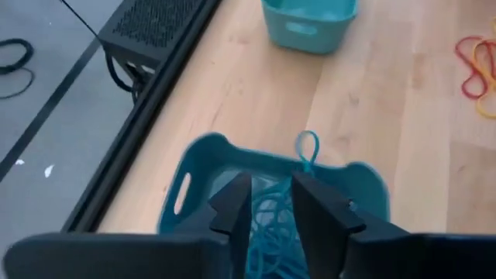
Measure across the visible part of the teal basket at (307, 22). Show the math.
Real size ≈ 8.5 cm
Edge pixels: (267, 27), (347, 27)
Size in pixels = 347 − 267 = 80 px
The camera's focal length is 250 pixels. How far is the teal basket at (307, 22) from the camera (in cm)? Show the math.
Depth = focal length × real size / size in pixels = 250 × 8.5 / 80 = 26.6 cm
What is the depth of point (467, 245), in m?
0.034
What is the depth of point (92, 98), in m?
1.344
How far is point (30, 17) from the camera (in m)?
1.630
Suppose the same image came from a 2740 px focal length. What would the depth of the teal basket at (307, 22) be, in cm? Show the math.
Depth = focal length × real size / size in pixels = 2740 × 8.5 / 80 = 291.1 cm
